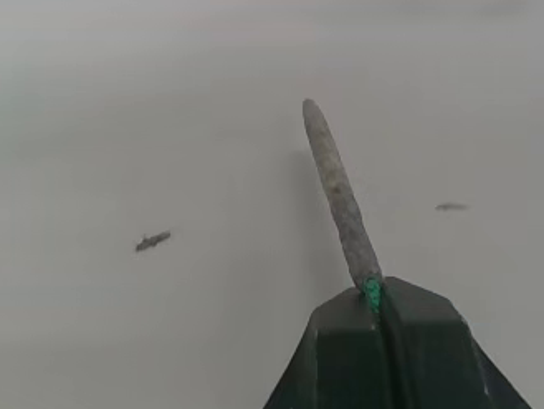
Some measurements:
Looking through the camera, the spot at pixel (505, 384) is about 0.068 m away.
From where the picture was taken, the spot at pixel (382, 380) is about 0.067 m away.
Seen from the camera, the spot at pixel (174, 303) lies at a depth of 0.124 m.
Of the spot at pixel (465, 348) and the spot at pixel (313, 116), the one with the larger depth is the spot at pixel (313, 116).
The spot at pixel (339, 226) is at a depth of 0.126 m.
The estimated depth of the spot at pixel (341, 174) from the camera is 0.135 m.
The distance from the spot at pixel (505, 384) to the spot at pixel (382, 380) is 0.014 m.
